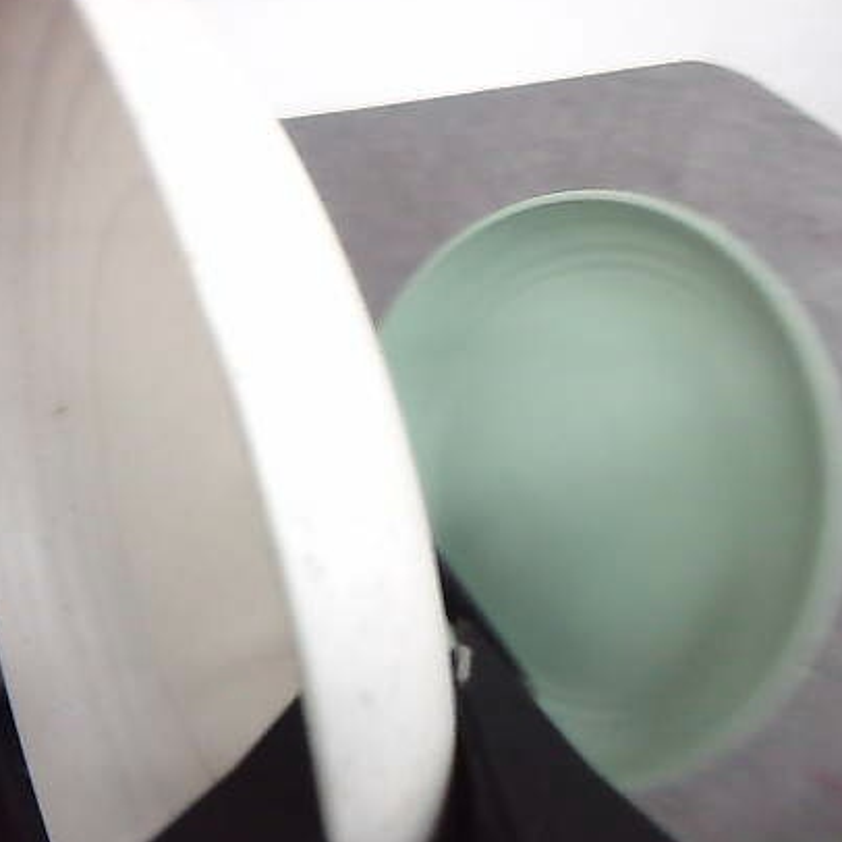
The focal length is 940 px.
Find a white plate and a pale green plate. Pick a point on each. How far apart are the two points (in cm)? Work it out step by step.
White plate: at (191, 496), depth ~ 18.0 cm
Pale green plate: at (621, 393), depth ~ 32.9 cm
Offset across the image ~ 11.8 cm
Depth offset = 32.9 - 18.0 = 14.9 cm
Straight-line distance = sqrt(offset across the image**2 + depth offset**2) = sqrt(11.8**2 + 14.9**2) = 19.0 cm
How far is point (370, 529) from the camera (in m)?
0.07
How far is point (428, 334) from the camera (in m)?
0.37
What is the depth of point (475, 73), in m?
0.73
